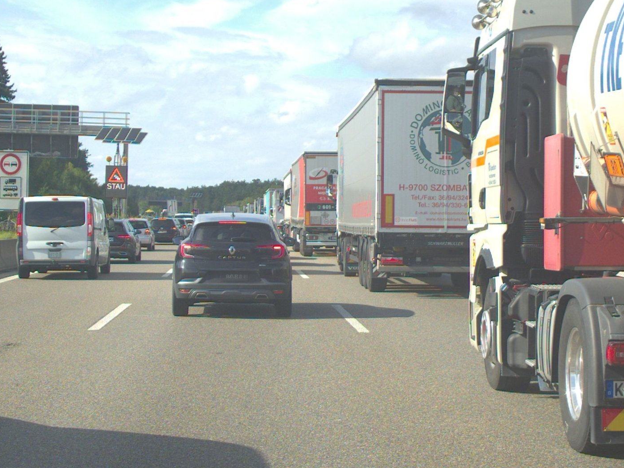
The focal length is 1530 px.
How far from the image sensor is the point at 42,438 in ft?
33.9

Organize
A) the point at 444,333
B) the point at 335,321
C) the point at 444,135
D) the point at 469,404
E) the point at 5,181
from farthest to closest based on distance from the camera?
the point at 5,181 > the point at 444,135 > the point at 335,321 > the point at 444,333 > the point at 469,404

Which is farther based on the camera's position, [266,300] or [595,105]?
[266,300]

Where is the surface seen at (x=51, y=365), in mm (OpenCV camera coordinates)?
(-2633, 1318, 15385)

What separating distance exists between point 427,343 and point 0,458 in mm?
9357

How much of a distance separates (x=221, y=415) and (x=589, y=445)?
3.24 metres

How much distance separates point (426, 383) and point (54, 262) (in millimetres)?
22399

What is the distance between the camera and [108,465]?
9.21 meters

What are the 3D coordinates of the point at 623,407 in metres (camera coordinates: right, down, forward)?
(1.85, 1.02, 9.12)

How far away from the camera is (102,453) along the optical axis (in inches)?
383

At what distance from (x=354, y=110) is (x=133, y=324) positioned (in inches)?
331

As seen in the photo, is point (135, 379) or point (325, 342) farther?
point (325, 342)

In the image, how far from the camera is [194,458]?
9.47m

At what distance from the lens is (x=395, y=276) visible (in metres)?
30.4

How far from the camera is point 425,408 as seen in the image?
12.0 m

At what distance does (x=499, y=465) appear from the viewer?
9.39 meters

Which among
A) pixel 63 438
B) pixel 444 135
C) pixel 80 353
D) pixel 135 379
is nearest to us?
pixel 63 438

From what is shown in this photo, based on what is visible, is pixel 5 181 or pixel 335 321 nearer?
pixel 335 321

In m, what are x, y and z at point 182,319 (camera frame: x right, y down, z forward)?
(-1.89, 1.23, 22.12)

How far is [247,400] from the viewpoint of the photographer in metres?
12.4

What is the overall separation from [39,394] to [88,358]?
10.8ft

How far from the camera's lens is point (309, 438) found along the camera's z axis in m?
10.4

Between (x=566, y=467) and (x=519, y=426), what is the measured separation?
1.90 meters
